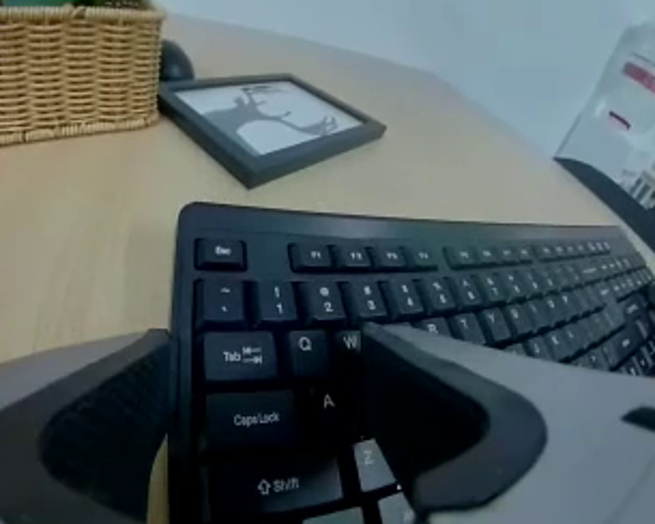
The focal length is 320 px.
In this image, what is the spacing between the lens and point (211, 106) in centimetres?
24.2

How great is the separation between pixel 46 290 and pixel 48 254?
2.1cm

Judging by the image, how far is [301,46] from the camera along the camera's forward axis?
22.01 inches

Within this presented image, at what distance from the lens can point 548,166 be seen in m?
0.534

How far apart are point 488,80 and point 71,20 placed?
3.625 ft

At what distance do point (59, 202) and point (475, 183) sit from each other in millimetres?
382

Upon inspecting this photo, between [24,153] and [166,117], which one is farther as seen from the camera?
[166,117]

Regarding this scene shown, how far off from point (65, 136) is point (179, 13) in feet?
1.822

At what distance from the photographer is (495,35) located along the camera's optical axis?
77.6 centimetres

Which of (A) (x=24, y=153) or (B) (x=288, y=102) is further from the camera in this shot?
(B) (x=288, y=102)

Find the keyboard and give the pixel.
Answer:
(467, 286)

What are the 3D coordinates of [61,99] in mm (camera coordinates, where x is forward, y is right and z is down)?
(144, -170, -96)

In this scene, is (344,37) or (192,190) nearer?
(192,190)

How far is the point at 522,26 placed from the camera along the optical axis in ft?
2.558

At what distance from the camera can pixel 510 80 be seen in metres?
0.921

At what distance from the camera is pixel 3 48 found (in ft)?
0.315

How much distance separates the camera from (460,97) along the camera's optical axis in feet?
2.255

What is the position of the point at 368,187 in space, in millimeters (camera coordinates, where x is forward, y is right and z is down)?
(262, 34, -59)
